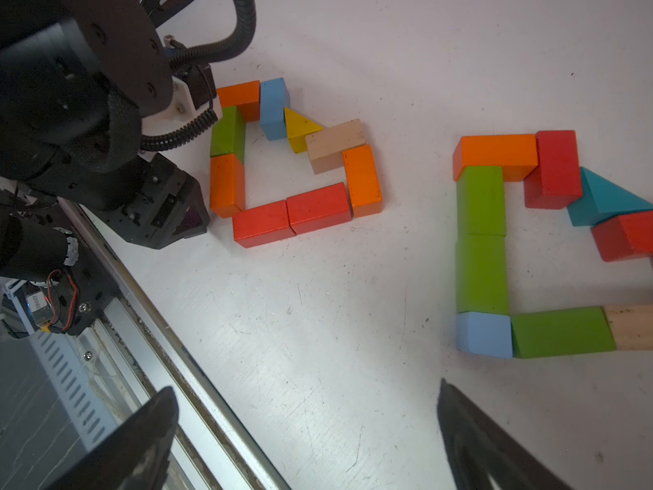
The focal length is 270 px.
If you measured straight from the table seen at 354,318 to pixel 576,260 with a ruler, what would you get?
=> About 0.202 meters
Find the distance between the table seen at 354,318 and the camera.
=> About 0.270 meters
How long would a straight line from pixel 18,143 to pixel 379,113 be?
=> About 0.309 meters
I want to know how far pixel 18,143 is from the camera.
=> About 0.136 meters
Can you tell how far pixel 55,136 is from the camera?
=> About 0.129 meters
Can you tell if pixel 613,438 is more than 0.1 meters away from the camera? (Y/N)
=> Y
Pixel 379,113 or pixel 190,432, farther from camera?
=> Pixel 379,113
